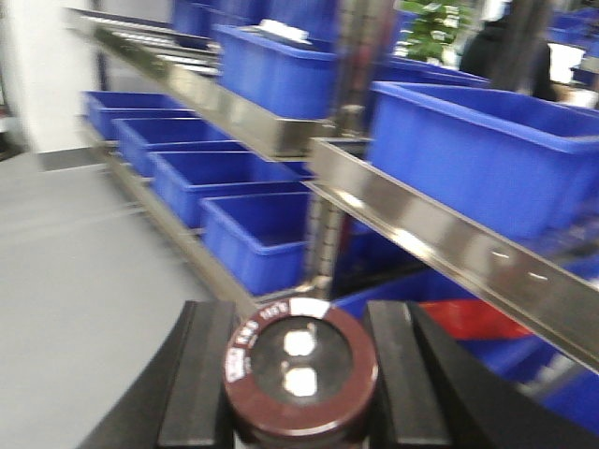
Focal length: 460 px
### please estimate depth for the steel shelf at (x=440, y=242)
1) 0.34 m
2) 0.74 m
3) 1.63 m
2) 0.74 m

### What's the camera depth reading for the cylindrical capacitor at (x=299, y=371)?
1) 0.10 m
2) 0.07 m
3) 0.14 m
1) 0.10 m

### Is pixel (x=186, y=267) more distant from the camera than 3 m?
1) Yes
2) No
2) No

